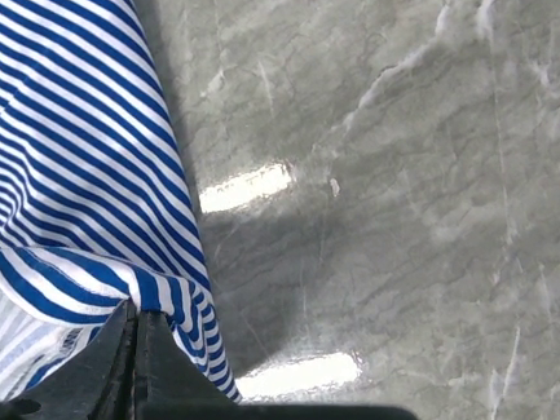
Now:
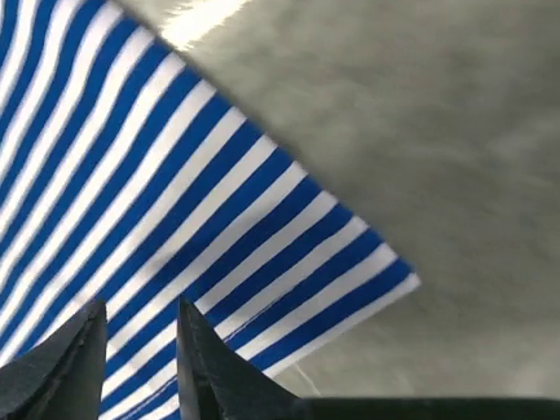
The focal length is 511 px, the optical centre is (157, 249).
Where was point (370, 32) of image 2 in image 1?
[404, 320]
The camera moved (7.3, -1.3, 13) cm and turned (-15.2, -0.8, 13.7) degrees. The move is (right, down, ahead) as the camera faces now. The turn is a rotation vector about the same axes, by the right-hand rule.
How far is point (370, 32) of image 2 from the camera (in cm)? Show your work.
Match in image 1: (404, 320)
Lens distortion: small
Corrected for the turn = (404, 320) rotated by (15.2, 0.8, -13.7) degrees = (410, 122)
Shift in y = 122 - 32 = 90 px
Pixels from centre = 122 - 249 = -127 px
Depth = (focal length × move down - pixels from centre × move ahead) / shift = (511 × (-1.3) - (-127) × 13) / 90 = (-664.3 - (-1651)) / 90 = 986.7 / 90 = 11.0 cm
